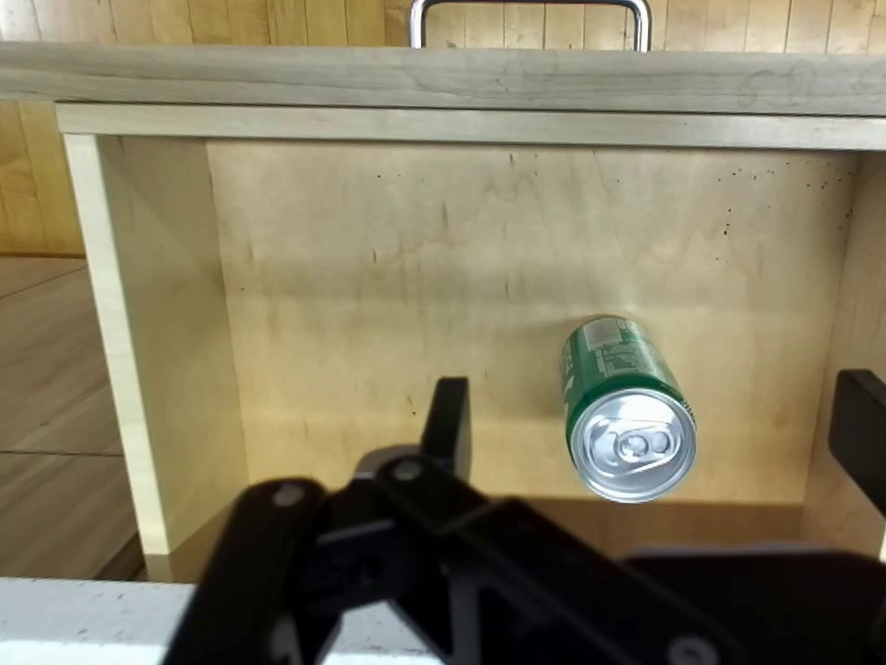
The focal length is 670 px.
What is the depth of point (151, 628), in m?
0.28
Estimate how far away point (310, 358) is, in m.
0.39
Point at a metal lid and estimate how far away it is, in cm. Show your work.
Position in the image: (631, 444)
Edge pixels: (569, 445), (695, 445)
Size in the image = 695 - 569 = 126 px
Real size ~ 5.3 cm
Distance from the camera = focal length * real size / size in the image = 670 * 5.3 / 126 = 28.2 cm
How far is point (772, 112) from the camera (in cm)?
24.2
